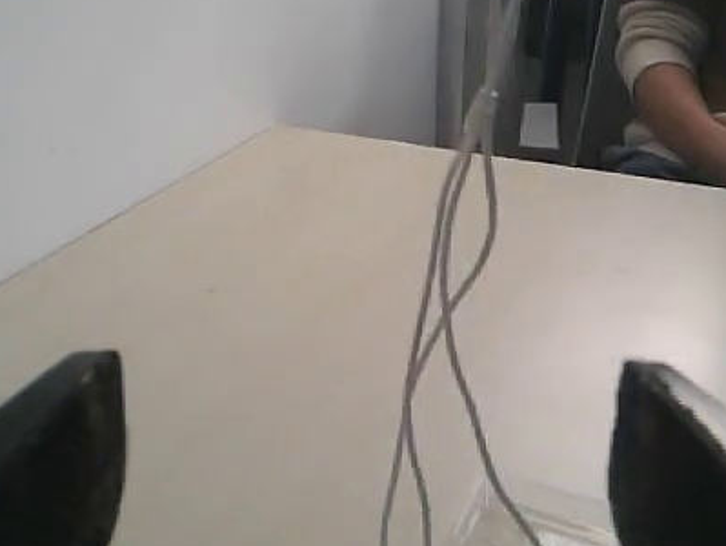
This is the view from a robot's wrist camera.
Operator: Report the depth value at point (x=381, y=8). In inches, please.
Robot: About 43.1 inches from the camera.
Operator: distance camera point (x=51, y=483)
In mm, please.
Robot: 97 millimetres from the camera.
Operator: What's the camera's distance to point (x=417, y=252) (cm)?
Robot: Close to 65.3 centimetres.
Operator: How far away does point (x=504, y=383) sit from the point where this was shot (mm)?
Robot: About 513 millimetres from the camera.
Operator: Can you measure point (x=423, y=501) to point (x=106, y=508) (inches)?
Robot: approx 12.9 inches
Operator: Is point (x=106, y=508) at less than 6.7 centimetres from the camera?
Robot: No
